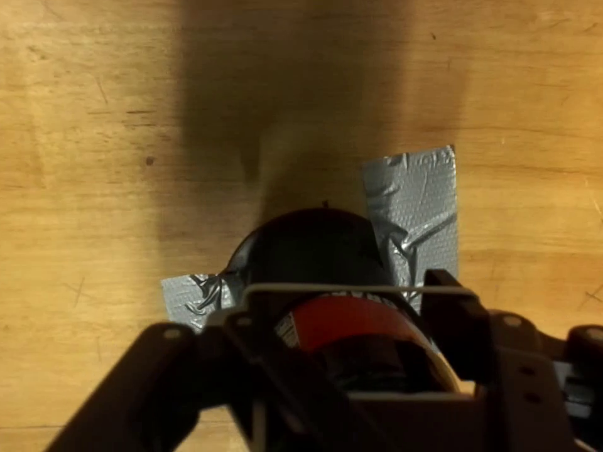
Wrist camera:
Comparing the spot at pixel (9, 201) with the spot at pixel (457, 256), the nearer to the camera is the spot at pixel (9, 201).
Between the spot at pixel (150, 162) and the spot at pixel (9, 201), the distance is 0.074 m.
The distance of the spot at pixel (363, 182) from the spot at pixel (197, 123) is about 0.089 m.
The depth of the spot at pixel (197, 123) is 0.220 m.
Out of the spot at pixel (537, 202) and the spot at pixel (150, 162), closest to the camera is the spot at pixel (150, 162).
The spot at pixel (51, 205) has a depth from the camera of 0.224 m.
Straight-line distance, the spot at pixel (457, 256) to the spot at pixel (51, 205): 0.218 m.
The spot at pixel (363, 182) has a depth from the camera of 0.242 m.
